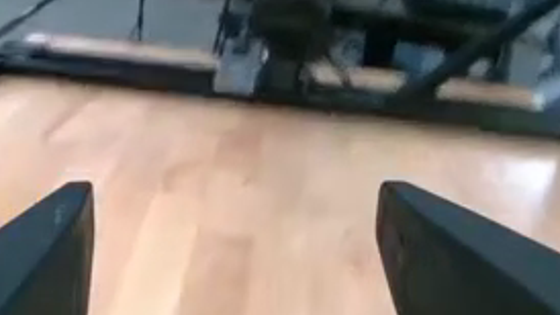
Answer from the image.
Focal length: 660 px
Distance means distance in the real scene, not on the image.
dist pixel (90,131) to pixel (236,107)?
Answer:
~19.0cm
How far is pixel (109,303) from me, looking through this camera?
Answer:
~47.2cm
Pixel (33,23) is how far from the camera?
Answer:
~347.4cm
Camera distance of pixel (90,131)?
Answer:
~70.3cm
